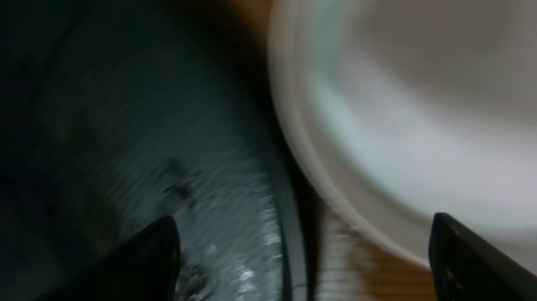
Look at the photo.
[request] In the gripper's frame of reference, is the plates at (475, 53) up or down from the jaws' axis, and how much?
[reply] Up by 0.026 m.
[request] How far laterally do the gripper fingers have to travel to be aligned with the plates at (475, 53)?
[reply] Right by 0.077 m.
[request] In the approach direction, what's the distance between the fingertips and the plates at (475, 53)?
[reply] 0.087 m.
